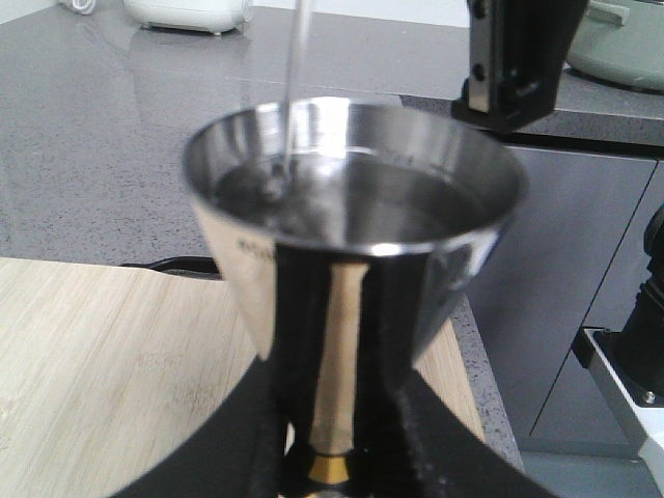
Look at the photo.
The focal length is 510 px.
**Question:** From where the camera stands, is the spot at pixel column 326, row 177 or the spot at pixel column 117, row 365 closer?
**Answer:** The spot at pixel column 326, row 177

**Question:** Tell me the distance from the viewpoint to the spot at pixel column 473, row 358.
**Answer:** 29.5 cm

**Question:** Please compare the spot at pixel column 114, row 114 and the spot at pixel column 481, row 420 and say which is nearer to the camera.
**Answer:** The spot at pixel column 481, row 420

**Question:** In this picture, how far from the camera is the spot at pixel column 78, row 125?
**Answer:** 51.9 cm

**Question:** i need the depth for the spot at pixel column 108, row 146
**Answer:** 48.1 cm

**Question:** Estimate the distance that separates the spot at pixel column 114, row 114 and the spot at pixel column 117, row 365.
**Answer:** 38.9 cm

